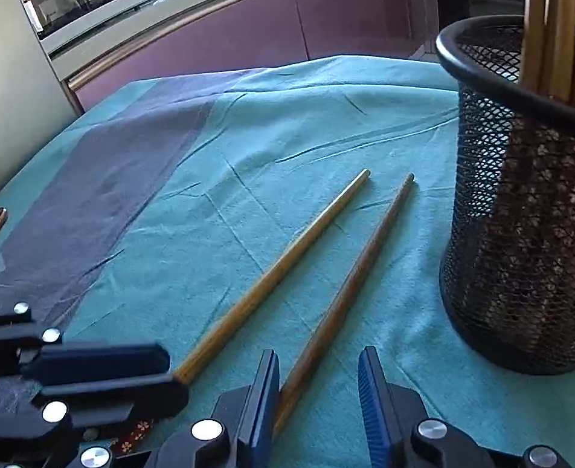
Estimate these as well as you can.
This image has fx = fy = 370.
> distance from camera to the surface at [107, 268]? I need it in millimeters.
~194 mm
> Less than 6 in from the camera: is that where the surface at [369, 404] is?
yep
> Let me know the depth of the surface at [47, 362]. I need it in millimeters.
~106 mm
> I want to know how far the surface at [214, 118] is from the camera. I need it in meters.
~0.276 m
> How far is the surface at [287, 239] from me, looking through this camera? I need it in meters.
~0.173 m
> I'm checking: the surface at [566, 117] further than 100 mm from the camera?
nope
